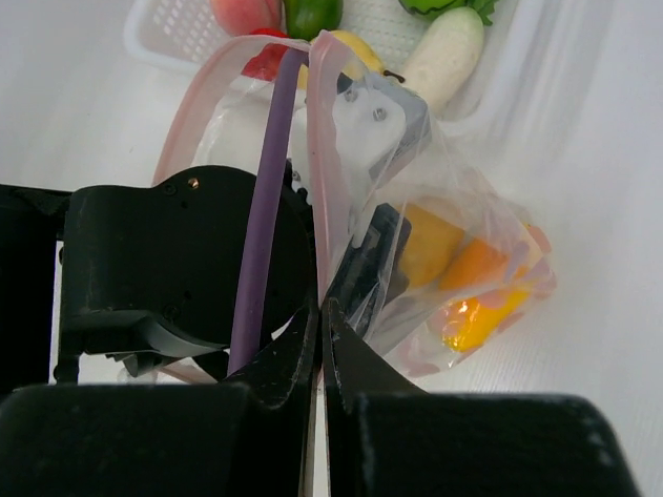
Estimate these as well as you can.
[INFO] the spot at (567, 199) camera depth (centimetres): 37.4
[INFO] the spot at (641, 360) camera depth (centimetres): 33.3
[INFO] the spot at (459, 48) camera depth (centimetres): 36.7
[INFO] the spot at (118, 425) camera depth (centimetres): 3.2
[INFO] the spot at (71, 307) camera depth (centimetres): 12.6
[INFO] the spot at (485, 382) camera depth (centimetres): 35.2
